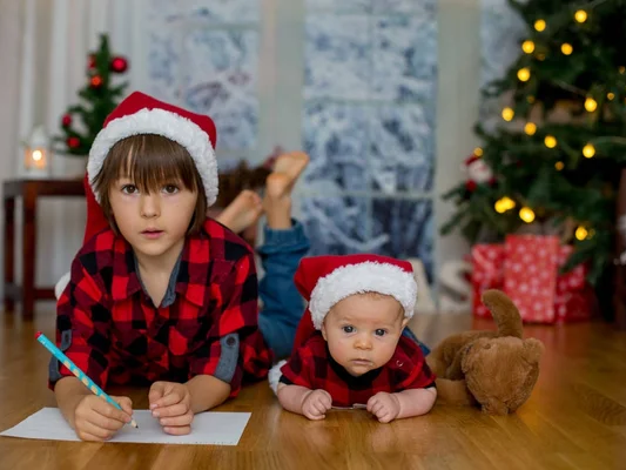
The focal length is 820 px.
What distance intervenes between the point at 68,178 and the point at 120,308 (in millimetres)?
1933

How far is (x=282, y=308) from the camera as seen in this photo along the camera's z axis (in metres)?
2.07

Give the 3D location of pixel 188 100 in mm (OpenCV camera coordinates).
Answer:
(-567, -613, 3728)

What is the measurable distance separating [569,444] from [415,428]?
0.25 m

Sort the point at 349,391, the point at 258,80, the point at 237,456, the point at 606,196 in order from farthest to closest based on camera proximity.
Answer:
the point at 258,80, the point at 606,196, the point at 349,391, the point at 237,456

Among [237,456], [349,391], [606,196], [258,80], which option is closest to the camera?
[237,456]

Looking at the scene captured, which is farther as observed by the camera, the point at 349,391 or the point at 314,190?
the point at 314,190

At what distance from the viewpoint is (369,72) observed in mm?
3749

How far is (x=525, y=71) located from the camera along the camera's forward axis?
3297mm

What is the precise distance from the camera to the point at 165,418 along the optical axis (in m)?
1.29

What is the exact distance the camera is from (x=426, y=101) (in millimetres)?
3765

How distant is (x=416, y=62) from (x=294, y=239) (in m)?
1.92

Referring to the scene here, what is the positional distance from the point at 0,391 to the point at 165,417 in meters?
0.56

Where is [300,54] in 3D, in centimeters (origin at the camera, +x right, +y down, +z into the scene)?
(-6, -83, 375)

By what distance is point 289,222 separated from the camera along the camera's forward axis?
2.10 meters

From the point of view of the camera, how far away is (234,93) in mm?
3731

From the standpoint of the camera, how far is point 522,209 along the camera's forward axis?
3287mm

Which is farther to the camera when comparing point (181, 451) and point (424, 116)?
point (424, 116)

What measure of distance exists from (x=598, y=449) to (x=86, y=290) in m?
0.94

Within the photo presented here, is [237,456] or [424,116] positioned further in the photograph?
[424,116]

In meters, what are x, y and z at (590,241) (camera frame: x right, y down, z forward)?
(1.06, 0.02, 3.12)

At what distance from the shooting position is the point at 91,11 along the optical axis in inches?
143

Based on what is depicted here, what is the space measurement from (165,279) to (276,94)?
2.28 meters
